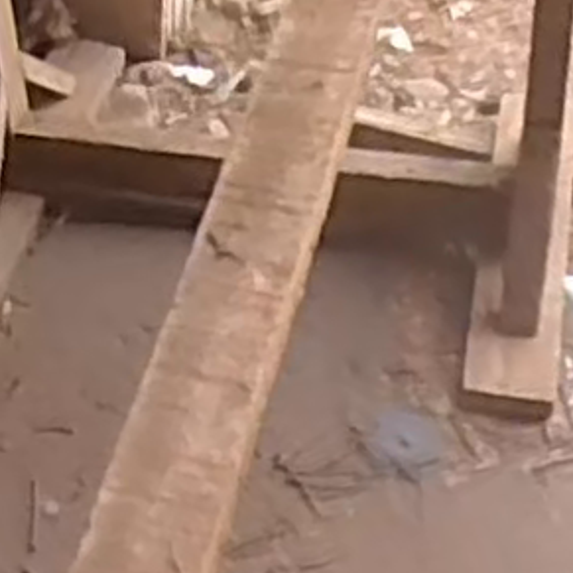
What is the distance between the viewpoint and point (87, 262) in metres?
1.77

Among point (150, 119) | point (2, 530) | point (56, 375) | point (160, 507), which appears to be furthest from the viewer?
point (150, 119)

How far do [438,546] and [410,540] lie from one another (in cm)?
3.0

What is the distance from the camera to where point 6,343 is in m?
1.67

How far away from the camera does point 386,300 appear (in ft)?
5.50

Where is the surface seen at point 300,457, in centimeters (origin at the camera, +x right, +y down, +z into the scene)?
(1.5, 18.9, 154.0)

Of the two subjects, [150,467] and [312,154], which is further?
[312,154]

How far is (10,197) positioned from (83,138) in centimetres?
12.0

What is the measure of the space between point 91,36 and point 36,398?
2.026 ft

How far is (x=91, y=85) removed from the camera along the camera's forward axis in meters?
1.90

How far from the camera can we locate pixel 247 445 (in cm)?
66.5

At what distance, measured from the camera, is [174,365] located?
684 mm

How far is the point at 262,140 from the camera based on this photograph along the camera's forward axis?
0.79 meters

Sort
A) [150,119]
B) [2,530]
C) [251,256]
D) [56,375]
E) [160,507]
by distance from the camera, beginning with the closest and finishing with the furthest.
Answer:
[160,507] → [251,256] → [2,530] → [56,375] → [150,119]

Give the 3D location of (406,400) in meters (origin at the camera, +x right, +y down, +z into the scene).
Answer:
(0.138, 0.131, 1.601)

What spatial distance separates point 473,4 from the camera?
2141mm

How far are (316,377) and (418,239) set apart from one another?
241 mm

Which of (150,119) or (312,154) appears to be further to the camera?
(150,119)

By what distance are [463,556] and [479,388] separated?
203 mm

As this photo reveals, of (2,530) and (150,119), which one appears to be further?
(150,119)

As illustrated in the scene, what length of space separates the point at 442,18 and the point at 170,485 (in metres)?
1.59

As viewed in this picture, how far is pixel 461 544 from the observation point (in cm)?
151.3

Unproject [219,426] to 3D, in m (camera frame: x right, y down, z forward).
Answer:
(-0.032, 0.067, 0.664)
